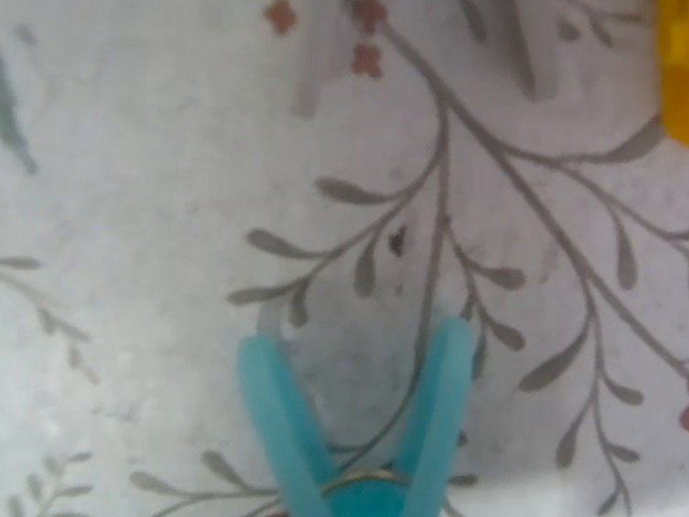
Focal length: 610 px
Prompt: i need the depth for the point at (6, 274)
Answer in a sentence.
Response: The z-distance from the camera to the point at (6, 274) is 85 mm.

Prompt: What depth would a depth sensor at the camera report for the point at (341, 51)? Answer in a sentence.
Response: In this image, the depth of the point at (341, 51) is roughly 75 mm.

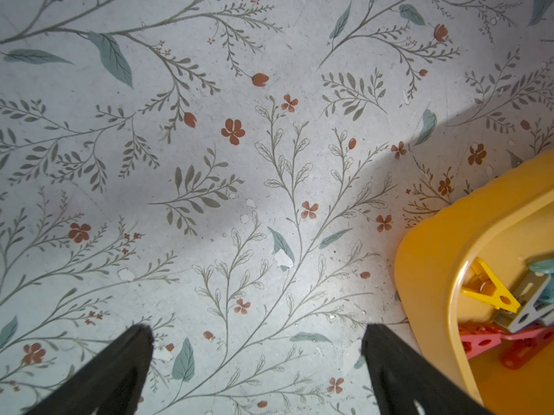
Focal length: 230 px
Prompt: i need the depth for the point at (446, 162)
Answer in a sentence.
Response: The z-distance from the camera to the point at (446, 162) is 188 mm.

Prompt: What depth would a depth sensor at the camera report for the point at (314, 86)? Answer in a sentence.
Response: In this image, the depth of the point at (314, 86) is roughly 170 mm.

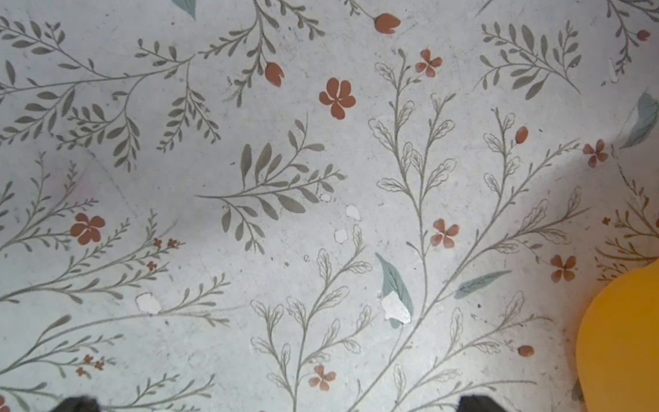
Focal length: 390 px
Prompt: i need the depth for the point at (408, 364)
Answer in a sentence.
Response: The z-distance from the camera to the point at (408, 364) is 193 mm.

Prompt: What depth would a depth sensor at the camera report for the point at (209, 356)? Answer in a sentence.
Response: In this image, the depth of the point at (209, 356) is roughly 179 mm.

